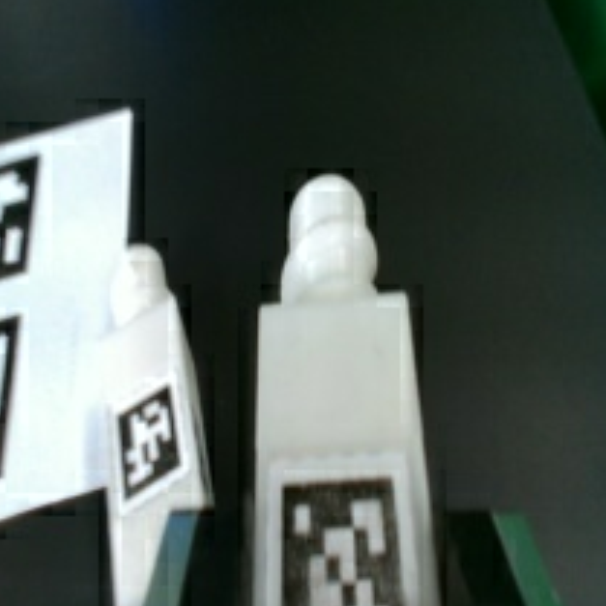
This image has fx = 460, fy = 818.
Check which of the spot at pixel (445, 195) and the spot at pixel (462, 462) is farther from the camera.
the spot at pixel (445, 195)
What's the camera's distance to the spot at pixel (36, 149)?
26 centimeters
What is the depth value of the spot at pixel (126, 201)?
24 centimeters
